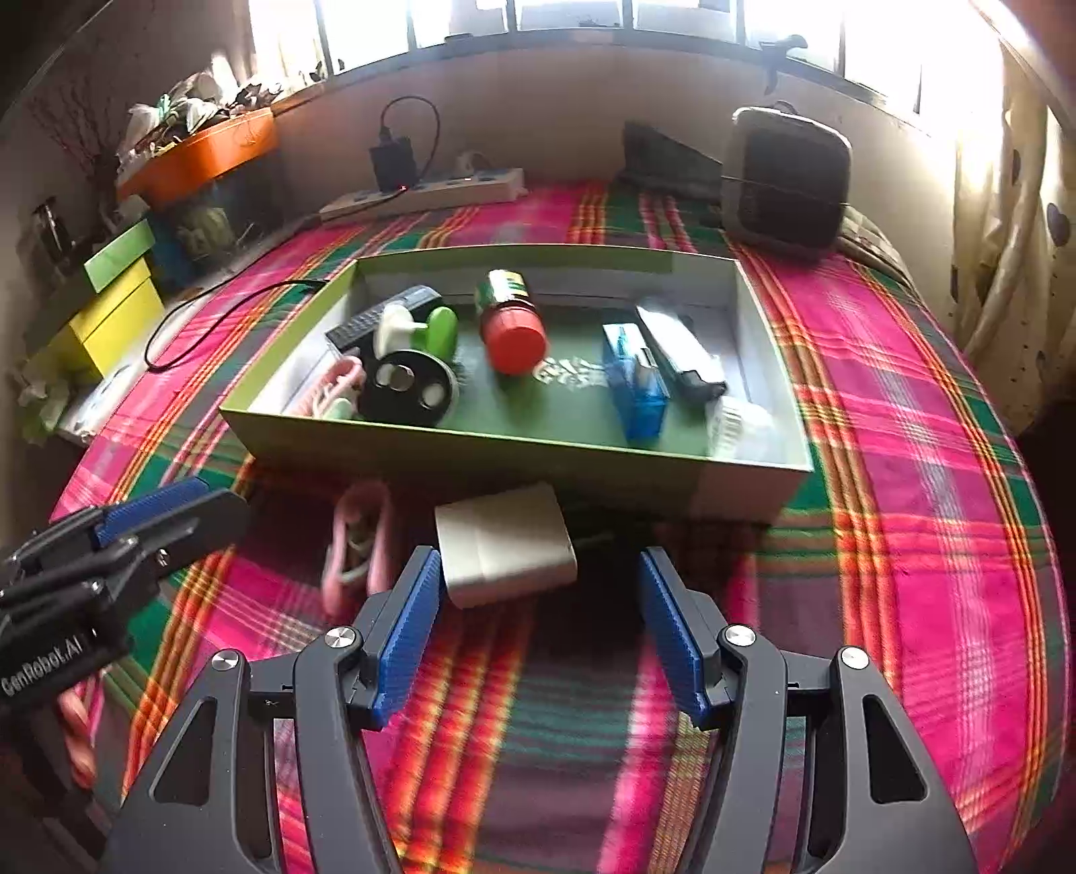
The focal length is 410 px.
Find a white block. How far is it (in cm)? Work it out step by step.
Pixel: (505, 552)
Edge pixels: (494, 495), (516, 597)
Size in the image = √((516 − 494)² + (597 − 495)²) = 104 px
Physical size ≈ 3.2 cm
Depth = focal length × physical size ÷ size in the image = 410 × 3.2 ÷ 104 = 12.6 cm
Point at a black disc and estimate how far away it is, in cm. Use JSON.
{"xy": [407, 390], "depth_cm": 16.8}
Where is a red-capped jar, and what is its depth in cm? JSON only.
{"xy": [514, 323], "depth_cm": 17.4}
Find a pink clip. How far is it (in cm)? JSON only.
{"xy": [356, 545], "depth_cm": 13.0}
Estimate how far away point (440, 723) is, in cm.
10.3
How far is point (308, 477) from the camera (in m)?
0.167
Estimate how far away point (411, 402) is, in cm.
16.6
